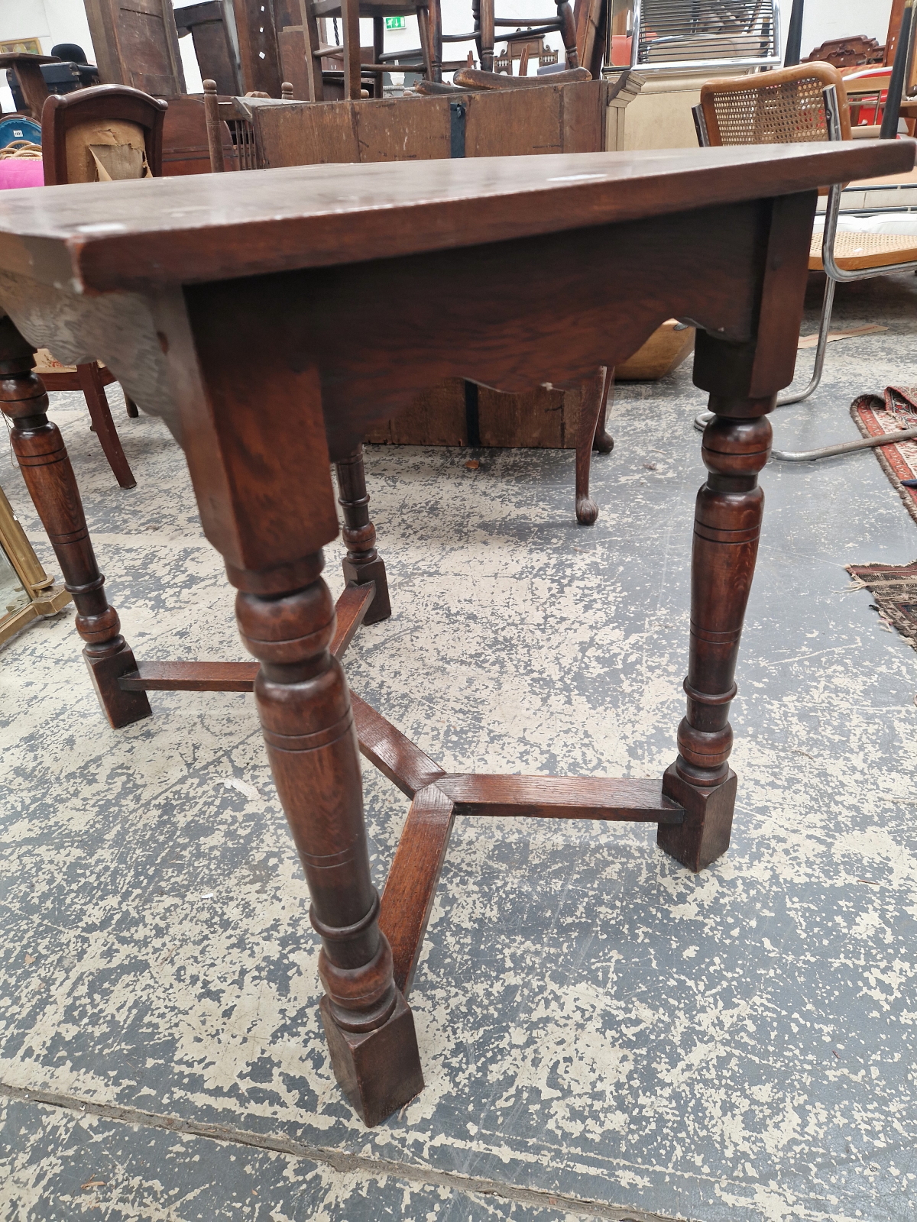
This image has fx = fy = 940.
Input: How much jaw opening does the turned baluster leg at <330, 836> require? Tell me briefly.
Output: Probably around 56 mm.
